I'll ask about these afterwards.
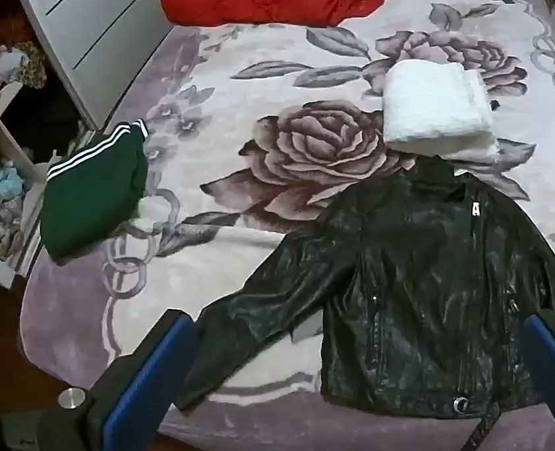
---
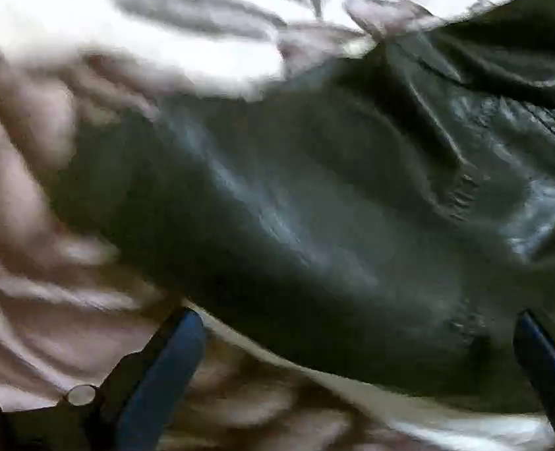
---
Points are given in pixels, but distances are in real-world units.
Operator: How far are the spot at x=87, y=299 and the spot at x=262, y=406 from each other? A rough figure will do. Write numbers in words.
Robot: Fourteen centimetres.
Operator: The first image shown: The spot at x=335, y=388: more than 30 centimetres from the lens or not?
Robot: Yes.
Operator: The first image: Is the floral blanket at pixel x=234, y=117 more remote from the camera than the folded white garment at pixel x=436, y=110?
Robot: Yes.
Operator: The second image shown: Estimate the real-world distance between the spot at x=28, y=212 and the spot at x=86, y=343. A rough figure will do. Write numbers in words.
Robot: Eleven centimetres.
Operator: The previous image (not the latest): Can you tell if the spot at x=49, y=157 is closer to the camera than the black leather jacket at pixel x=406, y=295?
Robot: No.
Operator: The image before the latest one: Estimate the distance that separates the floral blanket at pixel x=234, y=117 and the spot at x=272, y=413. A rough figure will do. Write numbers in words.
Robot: Seventy-one centimetres.
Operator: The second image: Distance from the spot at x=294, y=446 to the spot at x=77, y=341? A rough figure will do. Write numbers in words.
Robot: Seventeen centimetres.
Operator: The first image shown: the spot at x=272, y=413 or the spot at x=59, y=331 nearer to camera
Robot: The spot at x=272, y=413.
